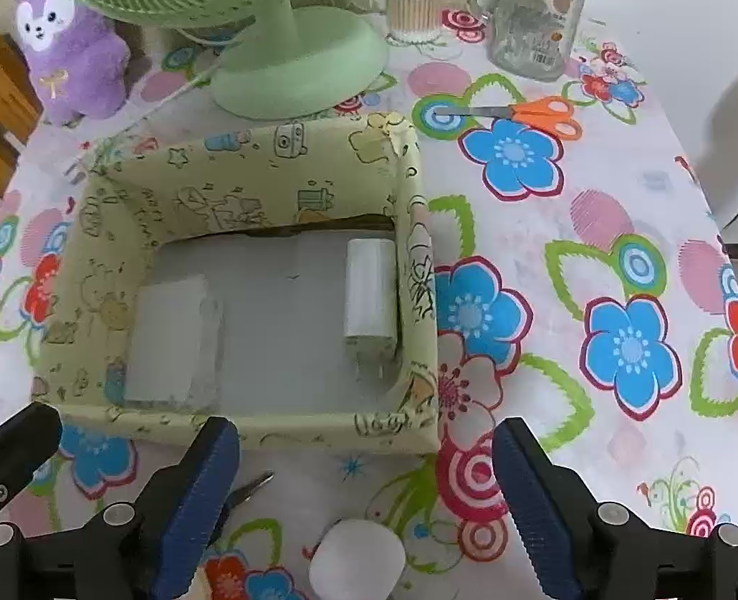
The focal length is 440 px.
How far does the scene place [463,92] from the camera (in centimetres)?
35.4

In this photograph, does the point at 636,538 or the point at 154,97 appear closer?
the point at 636,538

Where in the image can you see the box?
[239, 434]

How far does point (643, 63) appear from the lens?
466mm

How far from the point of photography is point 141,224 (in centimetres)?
26.9

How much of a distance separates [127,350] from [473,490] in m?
0.23

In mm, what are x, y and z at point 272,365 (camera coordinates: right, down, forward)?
(-59, 40, 264)

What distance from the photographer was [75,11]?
0.958 feet

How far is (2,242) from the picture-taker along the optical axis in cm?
34.4

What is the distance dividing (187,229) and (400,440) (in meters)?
0.21

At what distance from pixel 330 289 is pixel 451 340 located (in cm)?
8.3

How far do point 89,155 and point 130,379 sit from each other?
27.9cm

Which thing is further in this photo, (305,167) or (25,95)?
(25,95)

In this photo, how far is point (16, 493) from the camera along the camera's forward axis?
0.09 metres

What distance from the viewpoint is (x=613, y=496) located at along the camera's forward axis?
219 millimetres

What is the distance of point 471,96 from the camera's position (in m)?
0.35

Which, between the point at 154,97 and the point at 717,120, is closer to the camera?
the point at 154,97

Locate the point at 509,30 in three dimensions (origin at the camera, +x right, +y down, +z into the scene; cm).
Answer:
(12.2, -23.6, 32.0)
